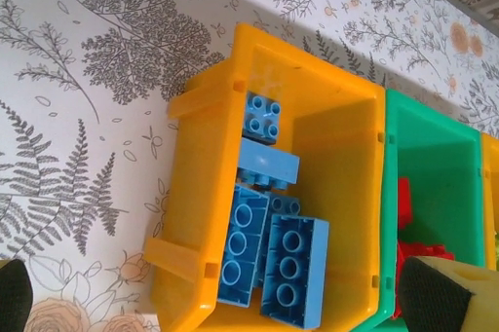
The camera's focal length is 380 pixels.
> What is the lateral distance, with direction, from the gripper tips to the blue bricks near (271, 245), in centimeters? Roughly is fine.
4 centimeters right
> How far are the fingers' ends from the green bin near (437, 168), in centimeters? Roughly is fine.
29 centimeters
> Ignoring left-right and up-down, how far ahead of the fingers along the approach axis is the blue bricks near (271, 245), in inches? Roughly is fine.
5 inches
